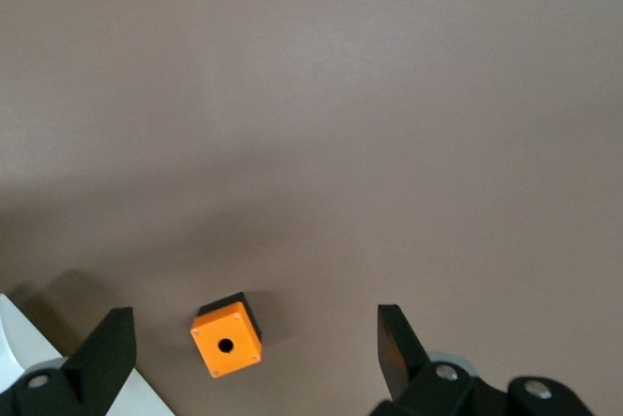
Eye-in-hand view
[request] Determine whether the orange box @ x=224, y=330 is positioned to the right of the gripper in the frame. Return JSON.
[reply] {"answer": false}
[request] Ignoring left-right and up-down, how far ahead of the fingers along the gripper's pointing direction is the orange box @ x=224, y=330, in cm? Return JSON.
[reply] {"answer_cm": 37}
